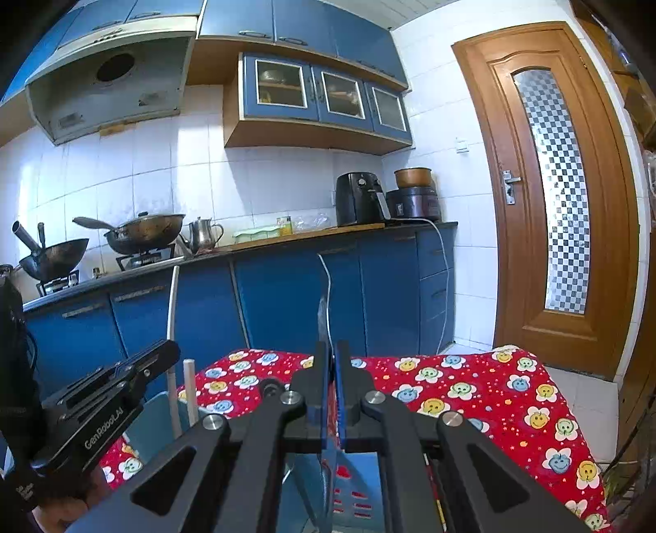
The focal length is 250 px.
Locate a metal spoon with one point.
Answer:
(324, 312)

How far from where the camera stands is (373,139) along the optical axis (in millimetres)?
1263

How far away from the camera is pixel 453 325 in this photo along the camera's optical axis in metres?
1.47

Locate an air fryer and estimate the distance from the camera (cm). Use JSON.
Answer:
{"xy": [359, 200], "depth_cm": 116.1}

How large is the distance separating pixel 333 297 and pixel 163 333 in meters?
0.58

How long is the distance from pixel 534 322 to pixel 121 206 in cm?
213.0

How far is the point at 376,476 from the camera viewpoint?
0.11m

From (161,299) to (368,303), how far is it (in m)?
0.75

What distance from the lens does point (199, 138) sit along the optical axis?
3.190 feet

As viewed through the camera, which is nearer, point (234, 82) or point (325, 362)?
point (325, 362)

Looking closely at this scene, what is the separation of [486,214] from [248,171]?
129.2 cm

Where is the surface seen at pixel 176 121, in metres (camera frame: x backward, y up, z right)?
(-0.883, 0.813, -0.759)

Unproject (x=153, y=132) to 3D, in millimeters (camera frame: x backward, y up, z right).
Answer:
(-825, 738, -854)

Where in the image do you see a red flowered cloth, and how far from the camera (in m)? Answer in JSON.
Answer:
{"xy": [472, 390], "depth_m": 0.270}

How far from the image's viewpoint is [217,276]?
2.166ft

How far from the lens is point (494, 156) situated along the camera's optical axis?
98.8 cm

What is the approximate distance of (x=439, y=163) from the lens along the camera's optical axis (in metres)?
1.30

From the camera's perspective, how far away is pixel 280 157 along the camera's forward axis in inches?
48.32

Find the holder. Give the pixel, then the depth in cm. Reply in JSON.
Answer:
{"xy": [361, 488], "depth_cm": 11.8}

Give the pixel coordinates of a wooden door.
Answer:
(554, 184)

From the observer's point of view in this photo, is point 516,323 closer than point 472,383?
No

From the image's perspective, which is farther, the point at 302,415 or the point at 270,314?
the point at 270,314

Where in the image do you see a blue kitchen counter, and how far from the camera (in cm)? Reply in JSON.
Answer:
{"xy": [287, 286], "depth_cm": 78.8}
